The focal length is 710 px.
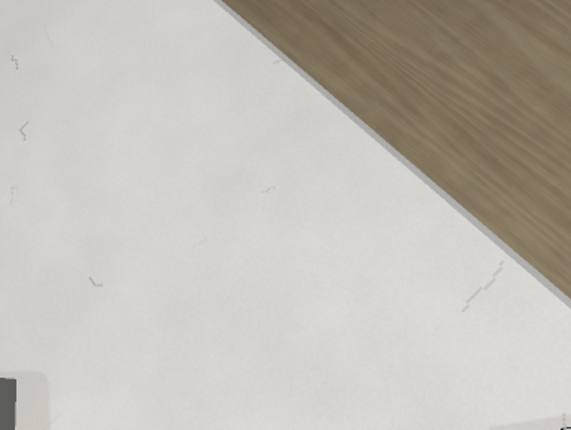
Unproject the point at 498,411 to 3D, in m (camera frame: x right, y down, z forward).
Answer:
(0.049, 0.045, 0.168)

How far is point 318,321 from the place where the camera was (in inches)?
7.33

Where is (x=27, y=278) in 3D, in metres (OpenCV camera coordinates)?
(-0.080, 0.020, 0.218)

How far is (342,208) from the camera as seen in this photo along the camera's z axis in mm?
192

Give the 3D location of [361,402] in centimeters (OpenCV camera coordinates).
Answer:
(1.8, 4.6, 17.8)

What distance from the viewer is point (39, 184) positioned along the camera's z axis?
22.6 cm

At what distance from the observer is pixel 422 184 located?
0.613 ft

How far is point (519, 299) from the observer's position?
172 millimetres

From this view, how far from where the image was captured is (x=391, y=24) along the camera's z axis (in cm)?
120.7

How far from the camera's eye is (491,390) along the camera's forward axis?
0.17 m

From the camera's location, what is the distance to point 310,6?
1.27 m

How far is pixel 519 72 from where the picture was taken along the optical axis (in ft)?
3.66
